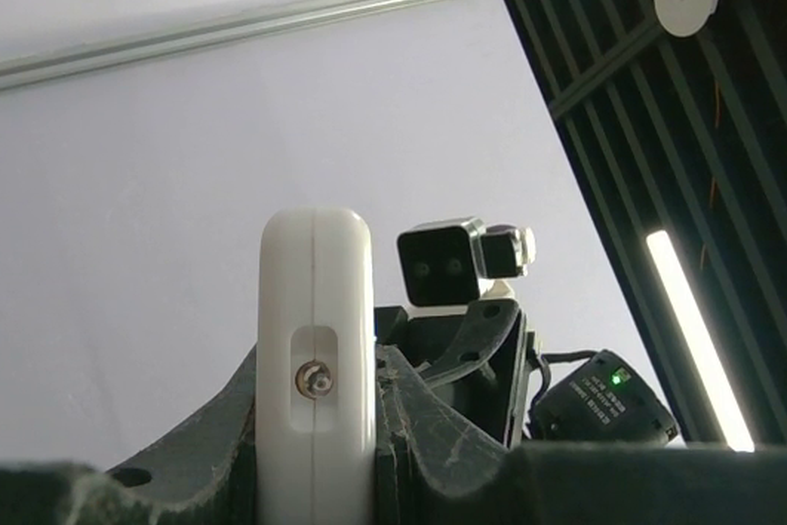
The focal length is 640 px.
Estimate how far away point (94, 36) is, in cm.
84.1
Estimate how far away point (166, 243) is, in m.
0.845
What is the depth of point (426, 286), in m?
0.336
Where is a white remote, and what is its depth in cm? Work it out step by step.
Pixel: (314, 306)
Edges: (255, 398), (375, 398)
Size in pixels = 375 - 255 = 120 px
Real size ~ 1.7 cm
Distance = focal length * real size / size in pixels = 640 * 1.7 / 120 = 9.1 cm
